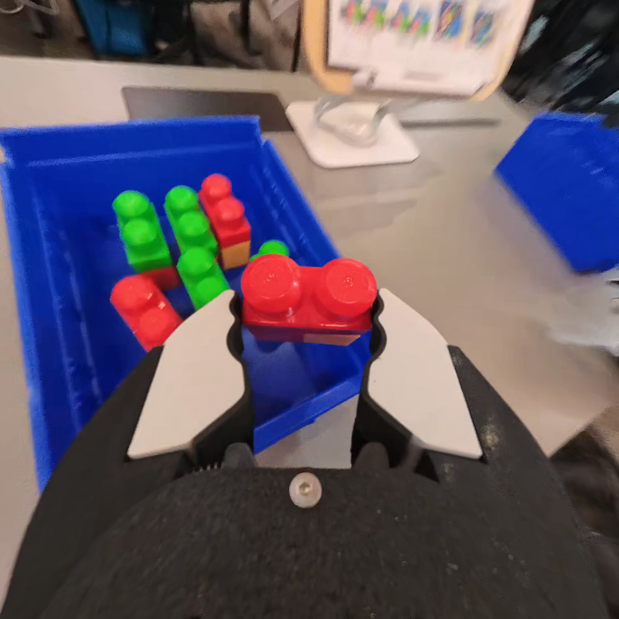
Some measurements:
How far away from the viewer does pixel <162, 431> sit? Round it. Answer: Approximately 0.06 meters.
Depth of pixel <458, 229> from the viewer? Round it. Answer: Approximately 0.44 meters.
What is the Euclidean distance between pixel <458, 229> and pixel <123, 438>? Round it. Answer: Approximately 0.51 meters.
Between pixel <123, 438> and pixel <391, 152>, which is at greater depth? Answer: Pixel <391, 152>.
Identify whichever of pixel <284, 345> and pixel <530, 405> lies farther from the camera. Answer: Pixel <530, 405>.
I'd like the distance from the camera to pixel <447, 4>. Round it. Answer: Approximately 0.31 meters.
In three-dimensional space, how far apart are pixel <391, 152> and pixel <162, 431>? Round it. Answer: Approximately 0.56 meters.
